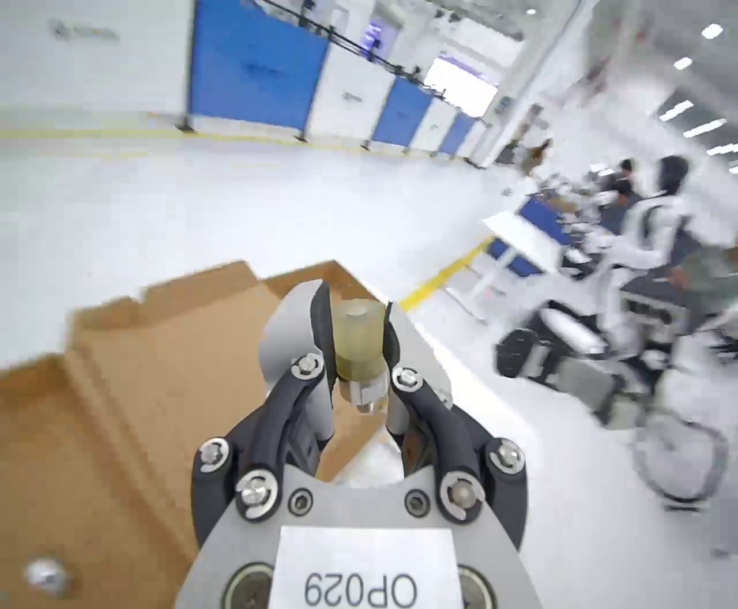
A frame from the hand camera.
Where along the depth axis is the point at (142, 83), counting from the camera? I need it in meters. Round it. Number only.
2.0
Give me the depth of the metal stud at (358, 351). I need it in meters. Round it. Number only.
0.1
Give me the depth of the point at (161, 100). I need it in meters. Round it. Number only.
2.2
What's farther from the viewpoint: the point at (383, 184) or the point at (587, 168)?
point at (587, 168)
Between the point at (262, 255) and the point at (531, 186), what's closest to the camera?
point at (262, 255)
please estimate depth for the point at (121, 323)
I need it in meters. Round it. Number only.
0.4
